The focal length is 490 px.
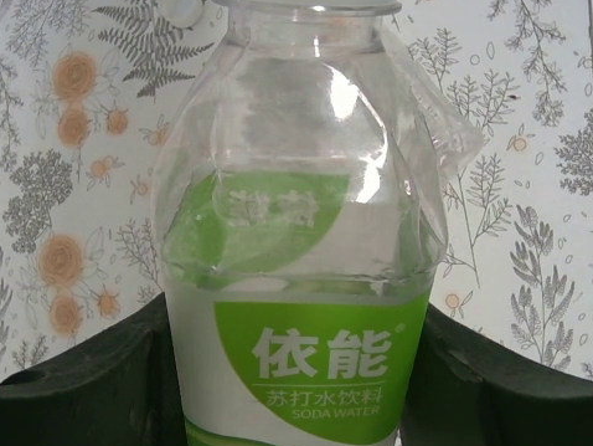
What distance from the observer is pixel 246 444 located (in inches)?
4.01

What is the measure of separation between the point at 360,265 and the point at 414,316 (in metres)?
0.018

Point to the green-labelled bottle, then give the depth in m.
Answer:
[302, 236], 0.083 m

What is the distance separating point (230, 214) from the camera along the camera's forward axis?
0.279 ft

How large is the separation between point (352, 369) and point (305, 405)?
1.3 centimetres

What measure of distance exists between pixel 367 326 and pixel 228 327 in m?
0.025

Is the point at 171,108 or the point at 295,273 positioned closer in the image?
the point at 295,273

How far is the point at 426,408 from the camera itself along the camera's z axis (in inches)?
3.59

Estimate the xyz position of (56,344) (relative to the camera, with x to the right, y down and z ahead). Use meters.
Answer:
(-0.185, 0.094, 0.370)

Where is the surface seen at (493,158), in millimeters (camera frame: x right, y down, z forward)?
(125, -41, 309)

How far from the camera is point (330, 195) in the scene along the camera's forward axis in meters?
0.084

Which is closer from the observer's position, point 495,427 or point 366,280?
point 495,427

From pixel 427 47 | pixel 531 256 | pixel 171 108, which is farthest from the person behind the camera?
pixel 171 108

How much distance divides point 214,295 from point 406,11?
30.2 cm

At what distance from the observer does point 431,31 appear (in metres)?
0.324

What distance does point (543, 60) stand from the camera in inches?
12.08

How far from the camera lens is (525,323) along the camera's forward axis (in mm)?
297

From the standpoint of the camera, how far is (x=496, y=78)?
31.2 cm
